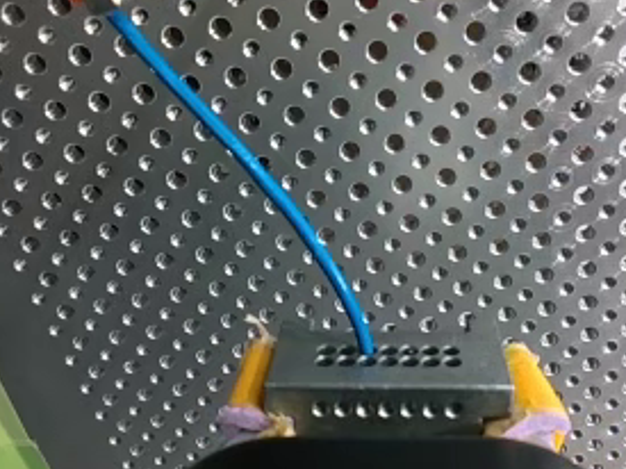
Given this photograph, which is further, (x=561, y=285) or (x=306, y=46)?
(x=561, y=285)

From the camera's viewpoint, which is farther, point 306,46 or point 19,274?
point 19,274

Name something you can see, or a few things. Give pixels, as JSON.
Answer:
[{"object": "blue cable", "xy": [262, 176]}]

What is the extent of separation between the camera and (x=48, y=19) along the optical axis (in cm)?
29.0

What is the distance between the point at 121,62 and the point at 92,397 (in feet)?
0.63

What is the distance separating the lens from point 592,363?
13.79 inches

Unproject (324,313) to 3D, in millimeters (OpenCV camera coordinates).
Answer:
(6, 40, 347)

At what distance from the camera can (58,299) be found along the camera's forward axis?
35.9 centimetres

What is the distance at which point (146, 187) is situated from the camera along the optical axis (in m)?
0.32

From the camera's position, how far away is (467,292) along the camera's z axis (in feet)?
1.09

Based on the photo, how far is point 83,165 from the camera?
0.32 m

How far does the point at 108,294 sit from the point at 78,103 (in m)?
0.10

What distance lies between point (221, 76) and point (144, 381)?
178mm

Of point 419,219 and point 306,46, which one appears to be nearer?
point 306,46

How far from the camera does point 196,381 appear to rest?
1.237 feet

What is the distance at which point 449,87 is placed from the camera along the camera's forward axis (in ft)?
0.94

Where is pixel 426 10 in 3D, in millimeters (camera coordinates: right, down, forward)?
(45, -88, 272)

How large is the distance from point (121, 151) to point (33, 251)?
73 mm
